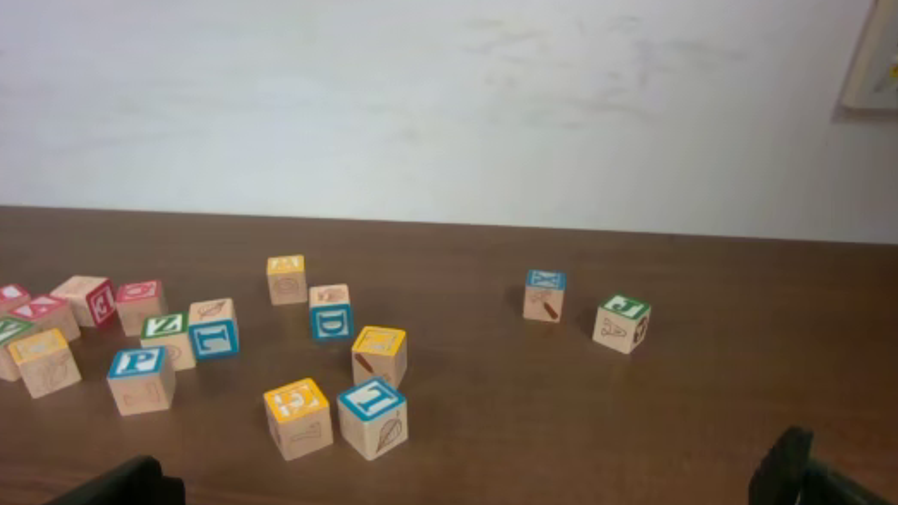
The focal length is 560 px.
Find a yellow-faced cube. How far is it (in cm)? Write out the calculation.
Location: (296, 404)
Opposite edges: (288, 384), (310, 451)
Size in pixels = sqrt((310 - 288)^2 + (451 - 384)^2) = 71 px
Actual size ≈ 4.1 cm
Depth = focal length * actual size / size in pixels = 560 * 4.1 / 71 = 32.3 cm
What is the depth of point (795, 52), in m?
0.520
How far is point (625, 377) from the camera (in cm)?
39.9
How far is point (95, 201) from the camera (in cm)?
66.7
